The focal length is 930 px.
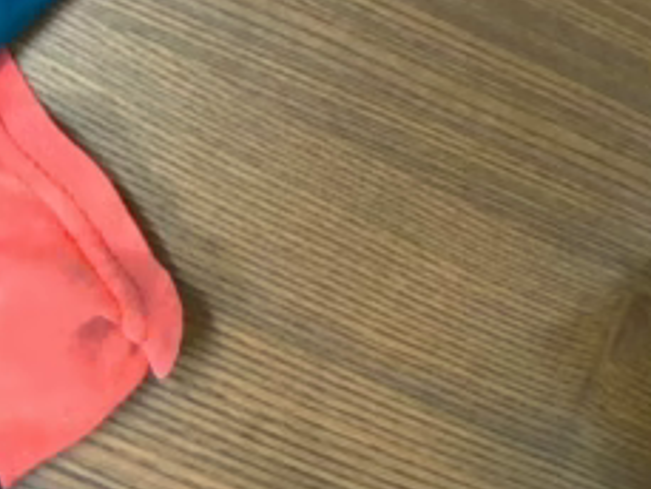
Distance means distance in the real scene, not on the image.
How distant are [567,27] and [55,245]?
14.0cm

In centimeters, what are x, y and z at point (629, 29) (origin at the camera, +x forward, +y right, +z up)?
(24.4, 8.4, 6.0)

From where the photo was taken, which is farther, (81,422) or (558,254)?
(558,254)

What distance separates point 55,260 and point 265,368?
2.21 inches

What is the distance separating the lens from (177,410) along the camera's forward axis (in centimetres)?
23.0

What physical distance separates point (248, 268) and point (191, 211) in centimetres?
1.9

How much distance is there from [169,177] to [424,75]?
69 millimetres

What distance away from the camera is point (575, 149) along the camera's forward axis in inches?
9.54

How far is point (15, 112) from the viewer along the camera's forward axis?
0.219 metres

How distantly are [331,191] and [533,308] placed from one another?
0.061 metres

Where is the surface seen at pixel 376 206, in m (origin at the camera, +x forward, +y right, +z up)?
(0.236, 0.014, 0.010)

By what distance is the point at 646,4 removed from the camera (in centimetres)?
24.5

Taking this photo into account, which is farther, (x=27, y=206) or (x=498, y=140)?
(x=498, y=140)

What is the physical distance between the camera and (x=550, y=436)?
0.789 feet

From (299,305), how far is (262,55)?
0.063m

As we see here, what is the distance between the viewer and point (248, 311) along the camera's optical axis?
0.761 ft

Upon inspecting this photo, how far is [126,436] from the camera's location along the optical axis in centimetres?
22.8

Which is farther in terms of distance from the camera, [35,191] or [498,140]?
[498,140]

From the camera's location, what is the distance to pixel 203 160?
231mm

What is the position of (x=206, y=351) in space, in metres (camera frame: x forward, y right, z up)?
(0.231, -0.028, -0.025)

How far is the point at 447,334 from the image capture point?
0.238m
